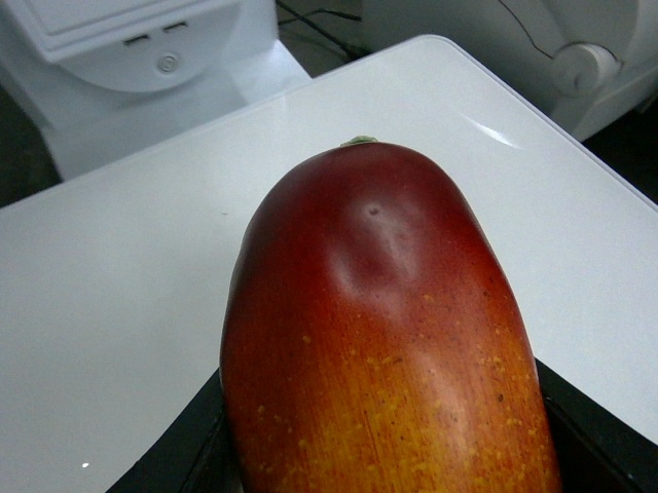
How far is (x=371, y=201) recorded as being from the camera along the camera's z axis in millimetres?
75

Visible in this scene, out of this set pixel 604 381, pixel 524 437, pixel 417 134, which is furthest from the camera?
pixel 417 134

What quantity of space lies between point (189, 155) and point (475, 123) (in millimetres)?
173

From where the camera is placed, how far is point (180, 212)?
0.222 m

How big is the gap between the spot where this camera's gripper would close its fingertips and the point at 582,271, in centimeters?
16.4

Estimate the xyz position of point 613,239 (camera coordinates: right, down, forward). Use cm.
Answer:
(14.7, -0.9, 22.3)

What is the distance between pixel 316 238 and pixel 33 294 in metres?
0.196

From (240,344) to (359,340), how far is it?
0.022 meters

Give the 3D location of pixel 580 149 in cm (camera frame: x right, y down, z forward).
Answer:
(14.3, -6.4, 24.6)

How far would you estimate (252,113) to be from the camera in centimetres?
25.3

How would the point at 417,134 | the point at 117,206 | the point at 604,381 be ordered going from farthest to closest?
the point at 417,134 > the point at 117,206 > the point at 604,381

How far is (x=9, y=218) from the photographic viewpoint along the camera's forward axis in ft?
0.703

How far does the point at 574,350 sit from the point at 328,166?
0.555 feet

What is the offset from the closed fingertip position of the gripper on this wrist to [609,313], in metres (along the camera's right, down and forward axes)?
(0.123, 0.006, 0.103)

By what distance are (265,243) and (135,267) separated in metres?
0.158

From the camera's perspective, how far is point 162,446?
0.221 ft

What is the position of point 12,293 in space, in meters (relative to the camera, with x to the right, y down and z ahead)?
(-0.158, 0.018, 0.200)

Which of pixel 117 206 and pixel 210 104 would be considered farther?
pixel 210 104

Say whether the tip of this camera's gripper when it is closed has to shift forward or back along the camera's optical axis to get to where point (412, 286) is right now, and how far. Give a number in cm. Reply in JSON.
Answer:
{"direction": "back", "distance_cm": 3.2}

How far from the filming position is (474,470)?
6.3cm

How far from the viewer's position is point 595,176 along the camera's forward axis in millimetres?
241

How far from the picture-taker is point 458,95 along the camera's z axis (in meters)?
0.266

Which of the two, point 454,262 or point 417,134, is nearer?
point 454,262

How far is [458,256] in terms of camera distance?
7.4 cm

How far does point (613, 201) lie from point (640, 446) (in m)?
0.208

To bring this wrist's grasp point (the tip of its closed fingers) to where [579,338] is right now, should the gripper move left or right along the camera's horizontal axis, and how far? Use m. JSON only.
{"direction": "right", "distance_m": 0.105}

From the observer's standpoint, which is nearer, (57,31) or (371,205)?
(371,205)
